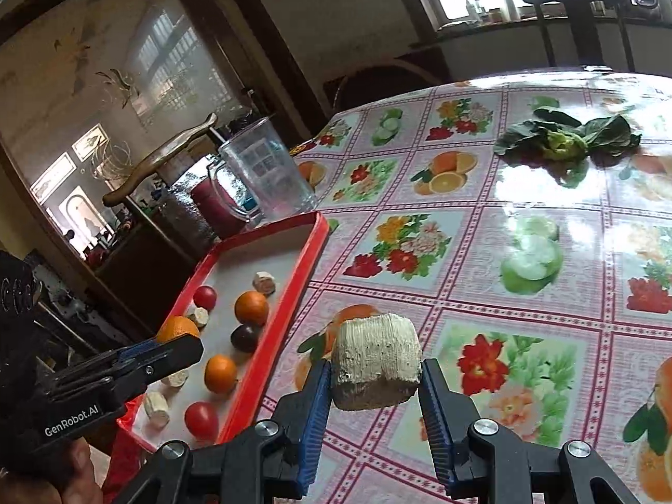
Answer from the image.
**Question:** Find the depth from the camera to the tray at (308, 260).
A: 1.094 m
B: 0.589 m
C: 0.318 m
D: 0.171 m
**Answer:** C

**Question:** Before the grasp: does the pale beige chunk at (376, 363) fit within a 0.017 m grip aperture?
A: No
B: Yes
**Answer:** A

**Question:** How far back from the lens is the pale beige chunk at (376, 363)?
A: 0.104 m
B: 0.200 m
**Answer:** A

